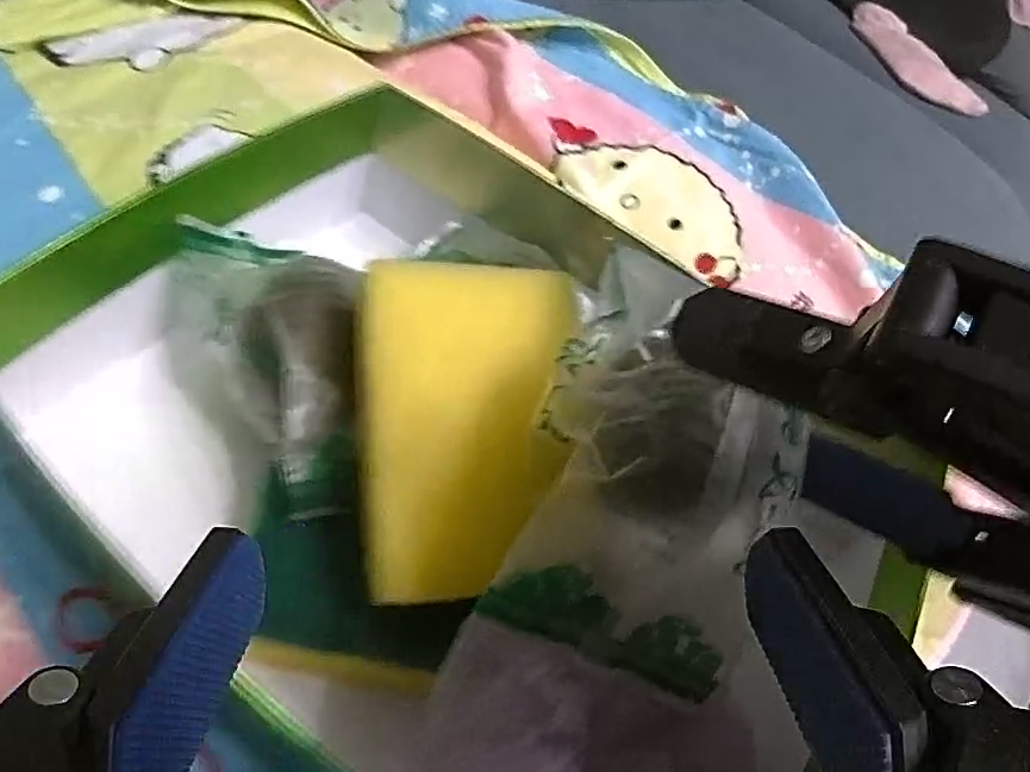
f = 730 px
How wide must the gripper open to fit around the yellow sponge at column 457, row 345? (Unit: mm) Around 47 millimetres
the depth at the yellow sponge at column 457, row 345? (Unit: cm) Around 19.0 centimetres
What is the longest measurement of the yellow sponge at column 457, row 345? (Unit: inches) Around 3.4 inches
